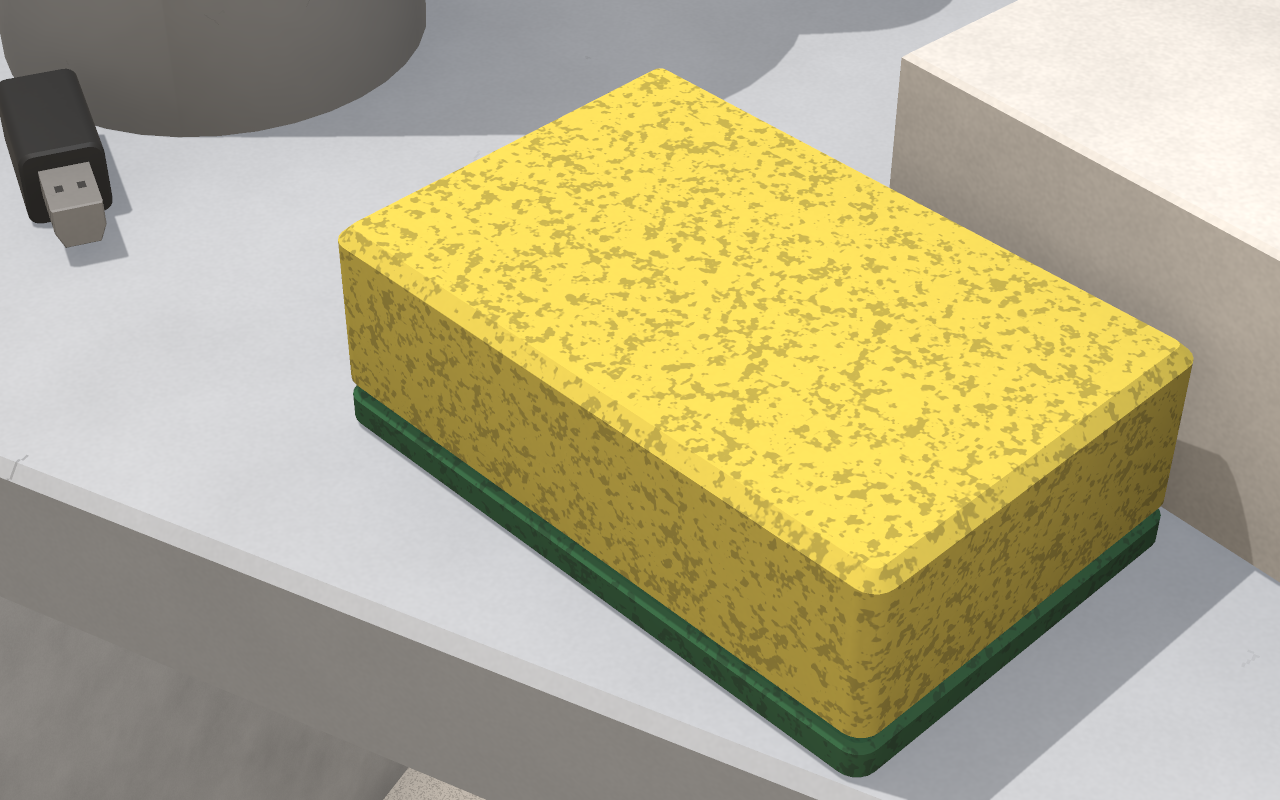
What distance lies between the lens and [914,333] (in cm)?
27.9

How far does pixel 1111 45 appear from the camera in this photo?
1.005 ft

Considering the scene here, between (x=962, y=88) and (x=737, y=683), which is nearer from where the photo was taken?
(x=737, y=683)

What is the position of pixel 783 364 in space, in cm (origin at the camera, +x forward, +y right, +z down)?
(27.4, 1.8, -0.4)

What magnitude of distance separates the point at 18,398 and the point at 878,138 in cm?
14.8

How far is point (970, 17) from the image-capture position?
1.337 feet

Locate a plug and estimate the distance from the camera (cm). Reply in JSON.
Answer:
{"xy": [56, 154], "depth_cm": 34.8}

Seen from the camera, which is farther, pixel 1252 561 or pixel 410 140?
pixel 410 140

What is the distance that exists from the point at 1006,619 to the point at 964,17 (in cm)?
16.6

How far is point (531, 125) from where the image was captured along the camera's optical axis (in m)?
0.378

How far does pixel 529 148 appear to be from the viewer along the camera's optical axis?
312 mm

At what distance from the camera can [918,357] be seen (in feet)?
0.904

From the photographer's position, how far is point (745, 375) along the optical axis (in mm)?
273

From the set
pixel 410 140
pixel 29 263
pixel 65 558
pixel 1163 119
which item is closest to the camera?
pixel 1163 119

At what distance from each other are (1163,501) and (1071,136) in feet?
0.163

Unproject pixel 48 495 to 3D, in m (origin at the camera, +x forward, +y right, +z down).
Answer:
(0.308, -0.082, 0.013)

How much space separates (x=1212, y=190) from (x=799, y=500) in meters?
0.070

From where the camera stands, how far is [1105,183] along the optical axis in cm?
28.6
